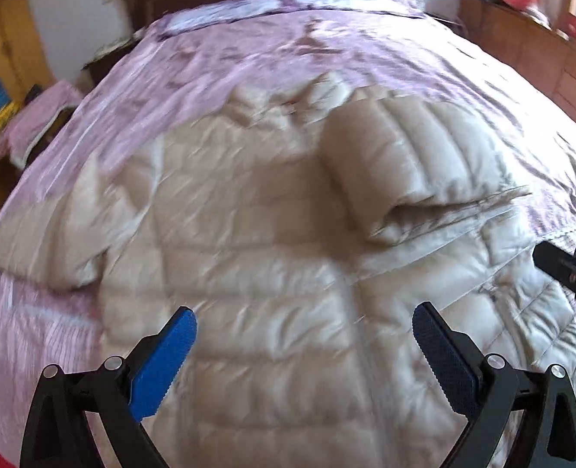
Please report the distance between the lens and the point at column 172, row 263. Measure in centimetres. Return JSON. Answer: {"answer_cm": 20.9}
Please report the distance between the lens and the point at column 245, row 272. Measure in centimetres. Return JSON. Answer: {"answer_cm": 19.8}
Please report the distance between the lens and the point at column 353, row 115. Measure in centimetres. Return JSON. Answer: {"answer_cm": 21.1}
